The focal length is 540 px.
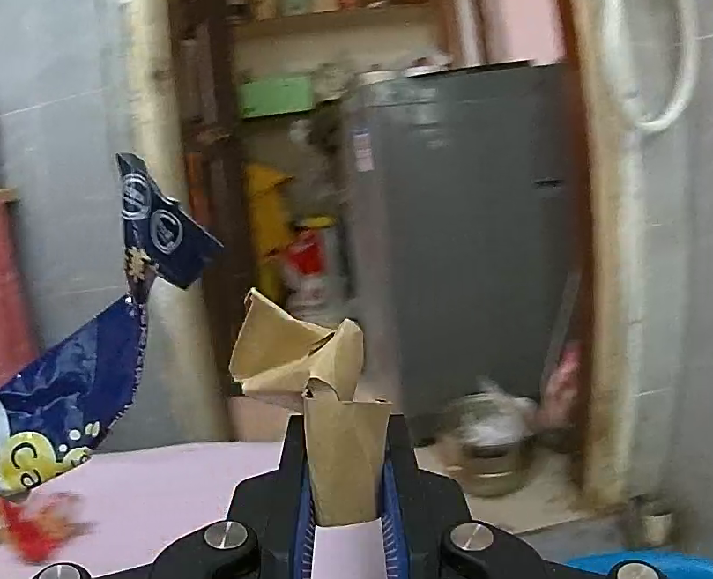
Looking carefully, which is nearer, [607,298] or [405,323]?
[607,298]

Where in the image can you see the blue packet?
(80,382)

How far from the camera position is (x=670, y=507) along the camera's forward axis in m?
0.85

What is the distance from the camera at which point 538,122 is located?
3.746 ft

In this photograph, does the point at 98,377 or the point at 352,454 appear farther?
the point at 98,377

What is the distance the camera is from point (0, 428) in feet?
0.49

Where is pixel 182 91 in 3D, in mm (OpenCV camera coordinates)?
(-285, -329, 821)

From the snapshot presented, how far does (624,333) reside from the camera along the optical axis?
850mm

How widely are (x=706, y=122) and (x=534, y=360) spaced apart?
0.72m

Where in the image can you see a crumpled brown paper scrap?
[318,374]

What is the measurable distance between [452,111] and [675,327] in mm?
637

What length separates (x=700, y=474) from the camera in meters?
0.78

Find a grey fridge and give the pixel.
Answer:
(468,224)

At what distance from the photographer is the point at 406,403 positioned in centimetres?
125.4

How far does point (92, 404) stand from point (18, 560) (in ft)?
0.62

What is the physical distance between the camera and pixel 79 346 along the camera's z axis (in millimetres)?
156

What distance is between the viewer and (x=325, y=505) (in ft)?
0.33

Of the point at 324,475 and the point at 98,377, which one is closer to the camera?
the point at 324,475

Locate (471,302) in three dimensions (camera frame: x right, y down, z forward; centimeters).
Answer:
(26.2, 3.0, 121.2)

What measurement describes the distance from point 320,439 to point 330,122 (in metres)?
1.65
